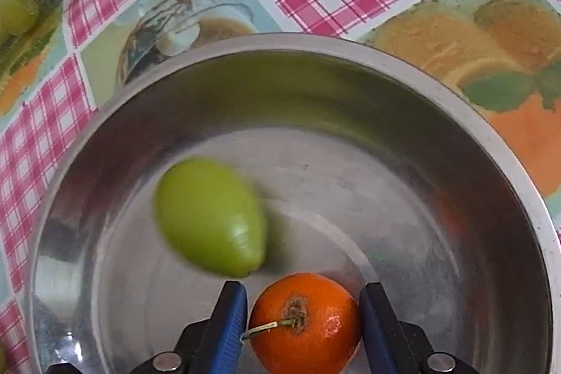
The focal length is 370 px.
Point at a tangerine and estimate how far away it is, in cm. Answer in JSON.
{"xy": [305, 326], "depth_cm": 10.4}
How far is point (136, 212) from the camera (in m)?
0.174
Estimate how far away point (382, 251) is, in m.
0.142
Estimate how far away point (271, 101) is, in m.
0.156
